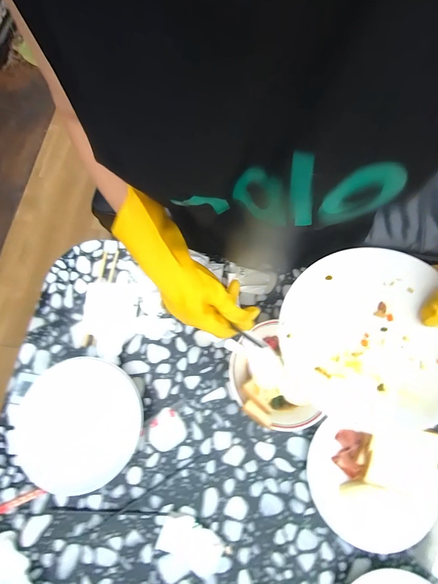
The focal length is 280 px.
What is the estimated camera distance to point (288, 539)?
1.608ft

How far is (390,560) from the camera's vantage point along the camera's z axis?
1.559ft

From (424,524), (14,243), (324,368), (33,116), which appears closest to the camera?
(324,368)

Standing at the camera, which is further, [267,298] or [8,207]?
[8,207]

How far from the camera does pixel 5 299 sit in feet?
4.136

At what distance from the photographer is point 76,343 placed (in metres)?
0.594

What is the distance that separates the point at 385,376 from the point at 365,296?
0.335ft

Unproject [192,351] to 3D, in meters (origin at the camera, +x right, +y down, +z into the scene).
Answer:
(-0.057, 0.127, 0.582)

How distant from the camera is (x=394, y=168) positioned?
8.65 inches

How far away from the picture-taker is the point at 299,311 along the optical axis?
41.5 cm

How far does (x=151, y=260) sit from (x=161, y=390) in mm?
333

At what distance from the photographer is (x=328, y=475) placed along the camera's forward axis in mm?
499

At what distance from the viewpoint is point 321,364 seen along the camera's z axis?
394mm

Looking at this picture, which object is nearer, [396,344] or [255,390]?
[396,344]

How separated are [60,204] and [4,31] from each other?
134.4 cm

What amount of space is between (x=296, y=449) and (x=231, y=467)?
128mm

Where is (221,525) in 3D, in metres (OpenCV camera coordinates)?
(0.004, 0.420, 0.495)

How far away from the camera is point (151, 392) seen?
560 mm

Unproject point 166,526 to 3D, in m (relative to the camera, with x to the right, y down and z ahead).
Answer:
(-0.092, 0.414, 0.486)

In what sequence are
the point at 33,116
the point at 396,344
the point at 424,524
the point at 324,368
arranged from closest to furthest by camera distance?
the point at 396,344 < the point at 324,368 < the point at 424,524 < the point at 33,116

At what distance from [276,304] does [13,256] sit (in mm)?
1335

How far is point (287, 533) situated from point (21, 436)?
516mm

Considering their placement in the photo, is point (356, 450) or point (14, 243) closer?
point (356, 450)
